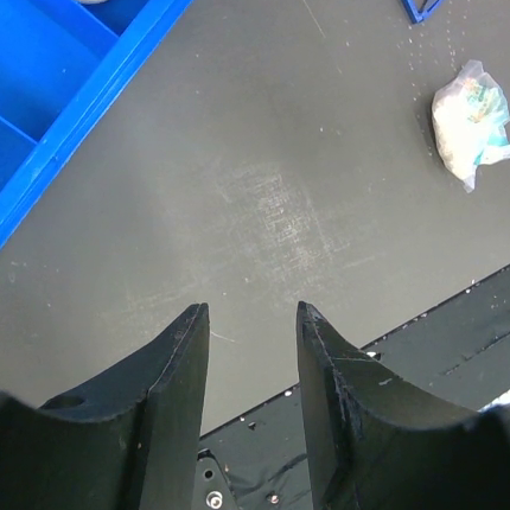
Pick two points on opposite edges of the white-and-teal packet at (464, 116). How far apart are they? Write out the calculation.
True span ~ 8.6 cm
Edges: (442, 88), (500, 160)
Span in pixels = sqrt((500 - 442)**2 + (160 - 88)**2) = 92 px
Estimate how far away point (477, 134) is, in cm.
39.4
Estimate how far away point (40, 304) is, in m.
0.338
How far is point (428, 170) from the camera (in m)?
0.428
